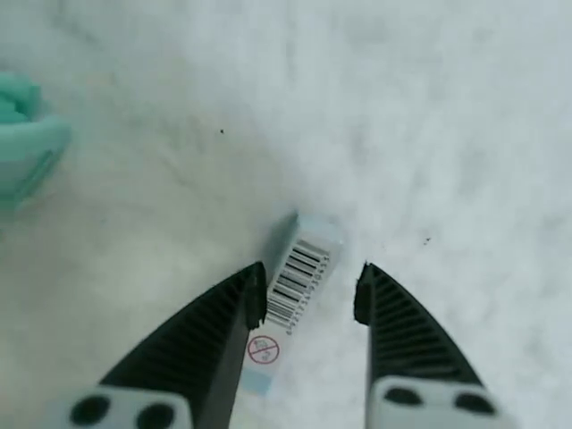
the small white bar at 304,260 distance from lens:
14 cm
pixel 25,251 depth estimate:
16 cm
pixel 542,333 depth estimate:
15 cm
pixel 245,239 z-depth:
15 cm
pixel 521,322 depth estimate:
15 cm
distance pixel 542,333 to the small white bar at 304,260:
9 cm
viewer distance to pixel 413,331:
10 cm
